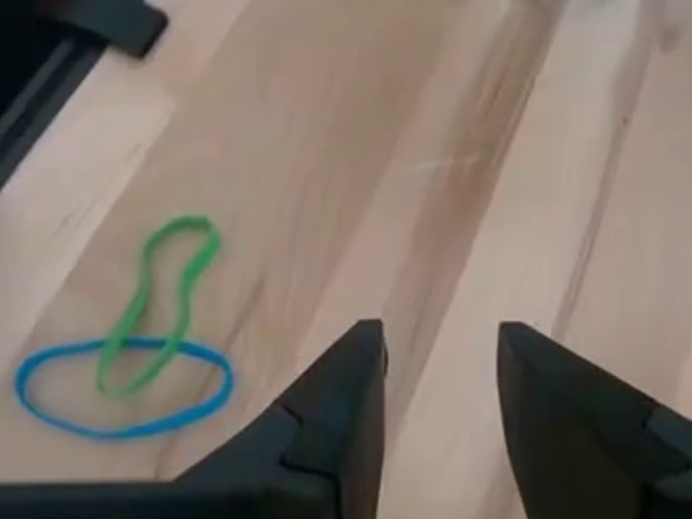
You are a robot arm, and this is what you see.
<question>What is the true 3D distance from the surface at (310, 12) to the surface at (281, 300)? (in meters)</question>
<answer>0.142 meters</answer>
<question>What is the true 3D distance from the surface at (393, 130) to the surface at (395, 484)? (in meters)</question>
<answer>0.145 meters</answer>
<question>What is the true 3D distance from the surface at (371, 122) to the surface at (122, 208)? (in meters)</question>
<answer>0.110 meters</answer>
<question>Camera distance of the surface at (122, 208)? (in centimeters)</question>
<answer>25.9 centimeters</answer>
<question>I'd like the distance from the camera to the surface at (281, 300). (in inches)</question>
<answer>9.7 inches</answer>
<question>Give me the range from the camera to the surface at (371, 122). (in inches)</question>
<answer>11.0 inches</answer>
